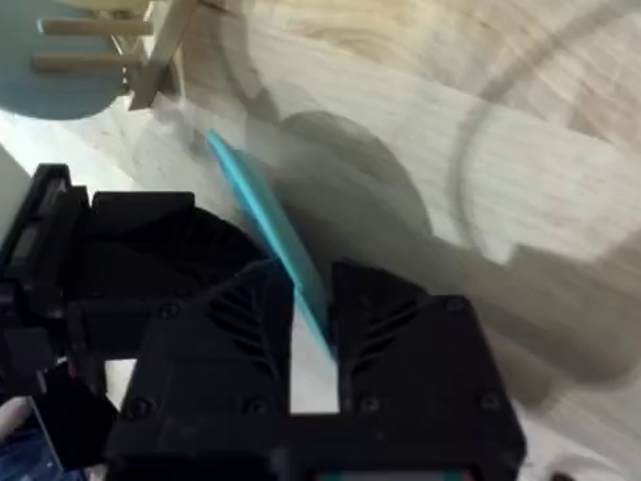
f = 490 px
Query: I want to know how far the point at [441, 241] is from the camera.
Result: 196 millimeters
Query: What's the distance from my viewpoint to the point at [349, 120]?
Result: 208 millimeters
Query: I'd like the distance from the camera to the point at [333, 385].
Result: 272 millimeters
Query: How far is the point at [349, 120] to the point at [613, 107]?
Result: 99 millimeters
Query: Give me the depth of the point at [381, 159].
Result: 204 millimeters
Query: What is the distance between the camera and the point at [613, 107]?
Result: 143 millimeters
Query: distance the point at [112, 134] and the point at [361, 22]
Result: 239 millimeters
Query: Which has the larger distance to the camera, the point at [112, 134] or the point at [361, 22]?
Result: the point at [112, 134]
